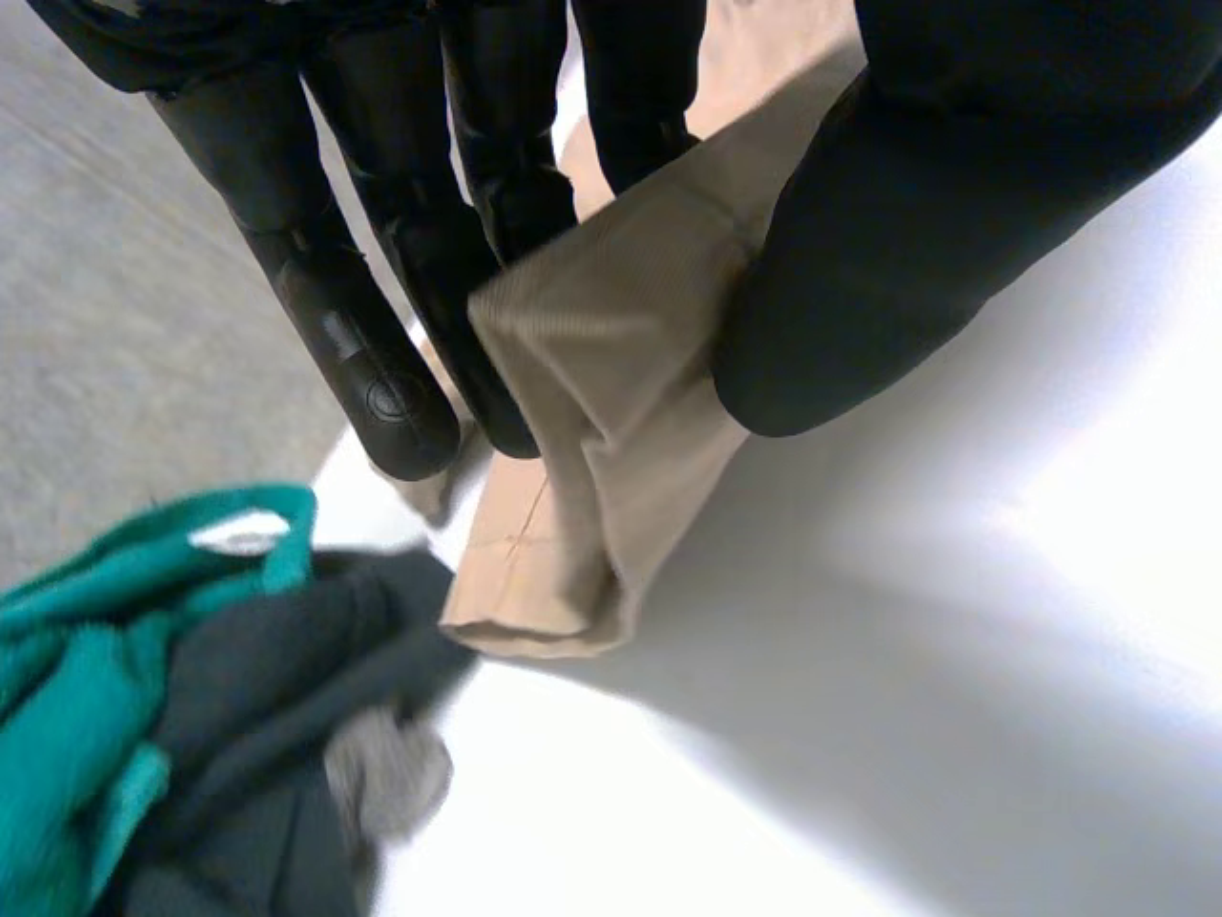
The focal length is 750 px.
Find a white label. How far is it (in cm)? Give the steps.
Pixel: (252, 533)
Opposite edges: (208, 550), (285, 522)
Size in pixels = sqrt((285 - 208)^2 + (550 - 522)^2) = 82 px
Actual size ≈ 3.8 cm
Depth = focal length * actual size / size in pixels = 750 * 3.8 / 82 = 34.8 cm
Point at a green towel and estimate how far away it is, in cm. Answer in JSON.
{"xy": [90, 629], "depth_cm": 30.6}
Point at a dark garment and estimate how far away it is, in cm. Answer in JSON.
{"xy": [243, 839], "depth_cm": 27.7}
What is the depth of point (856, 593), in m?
0.239
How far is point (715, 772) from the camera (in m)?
0.231
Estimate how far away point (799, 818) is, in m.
0.216
